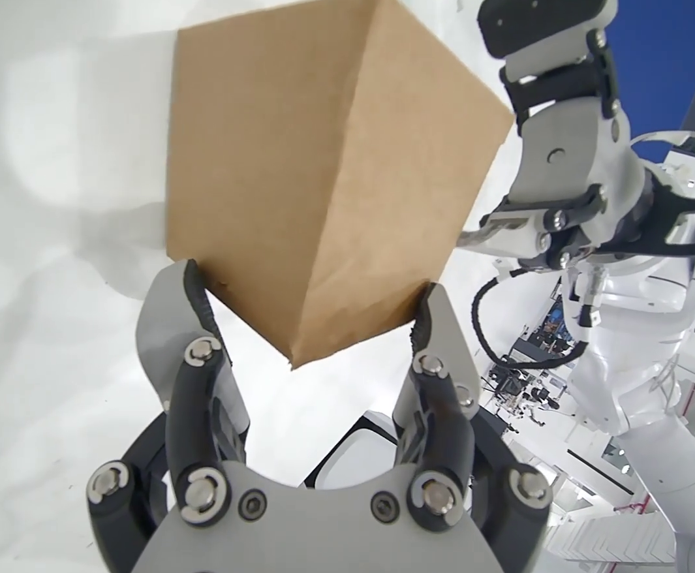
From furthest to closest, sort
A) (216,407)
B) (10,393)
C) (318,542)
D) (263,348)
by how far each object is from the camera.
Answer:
(263,348) → (10,393) → (216,407) → (318,542)

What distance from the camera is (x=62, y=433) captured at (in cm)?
12.2

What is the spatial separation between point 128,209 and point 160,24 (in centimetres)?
6.1

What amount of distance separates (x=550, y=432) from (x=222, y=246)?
26.919 feet

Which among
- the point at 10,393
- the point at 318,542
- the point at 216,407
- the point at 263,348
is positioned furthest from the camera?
the point at 263,348

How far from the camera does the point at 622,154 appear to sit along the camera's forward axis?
0.165 m

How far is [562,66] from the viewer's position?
0.155 m

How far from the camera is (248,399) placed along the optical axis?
0.690ft

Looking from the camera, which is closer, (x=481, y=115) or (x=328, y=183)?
(x=328, y=183)

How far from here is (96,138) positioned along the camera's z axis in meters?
0.090

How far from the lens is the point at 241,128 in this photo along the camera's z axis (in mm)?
81

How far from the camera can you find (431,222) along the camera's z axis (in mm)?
102

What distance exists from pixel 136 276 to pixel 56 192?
41mm

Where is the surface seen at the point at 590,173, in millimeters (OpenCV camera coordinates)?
(113, -52, 150)

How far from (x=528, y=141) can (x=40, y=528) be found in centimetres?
33.2

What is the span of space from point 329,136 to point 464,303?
0.461 meters

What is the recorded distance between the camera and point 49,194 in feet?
0.285

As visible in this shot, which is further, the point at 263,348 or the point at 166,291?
the point at 263,348

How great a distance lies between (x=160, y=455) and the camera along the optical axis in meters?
0.071

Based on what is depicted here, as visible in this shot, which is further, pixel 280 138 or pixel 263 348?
pixel 263 348

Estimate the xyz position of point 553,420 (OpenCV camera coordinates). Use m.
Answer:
(4.189, 2.720, 6.520)

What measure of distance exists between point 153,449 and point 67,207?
0.273ft

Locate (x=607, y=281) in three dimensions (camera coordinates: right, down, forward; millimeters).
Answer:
(196, -4, 245)
